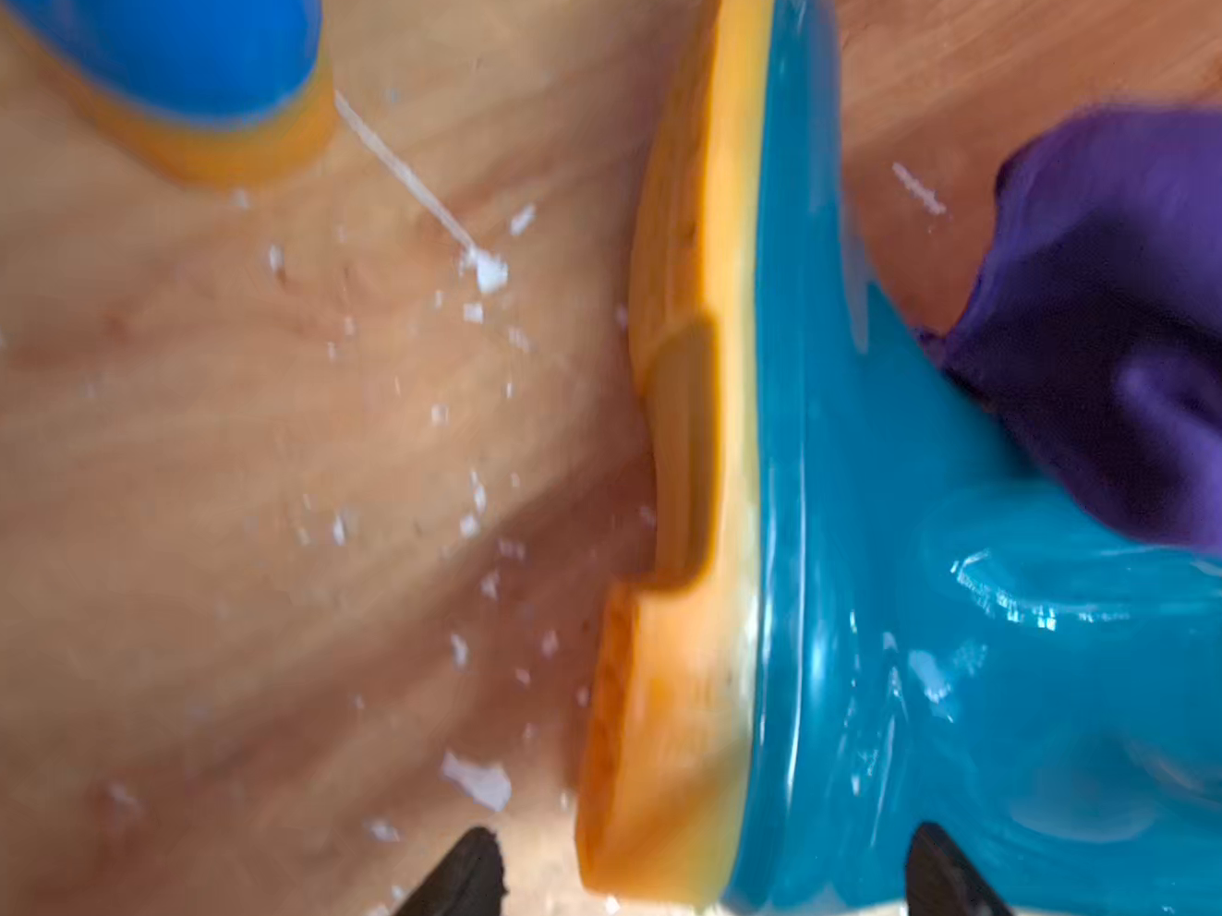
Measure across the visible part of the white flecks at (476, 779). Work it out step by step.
Actual size ≈ 2.0 cm
Opposite edges: (442, 762), (511, 796)
Apparent size = √((511 − 442)² + (796 − 762)²) = 77 px
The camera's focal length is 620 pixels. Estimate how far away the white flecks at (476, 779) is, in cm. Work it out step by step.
Distance = focal length × actual size / apparent size = 620 × 2.0 / 77 = 16.1 cm
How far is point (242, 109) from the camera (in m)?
0.152
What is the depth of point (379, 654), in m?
0.161
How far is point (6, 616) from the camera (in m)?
0.141
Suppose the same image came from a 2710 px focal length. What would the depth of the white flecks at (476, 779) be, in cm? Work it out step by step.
Distance = focal length × actual size / apparent size = 2710 × 2.0 / 77 = 70.4 cm
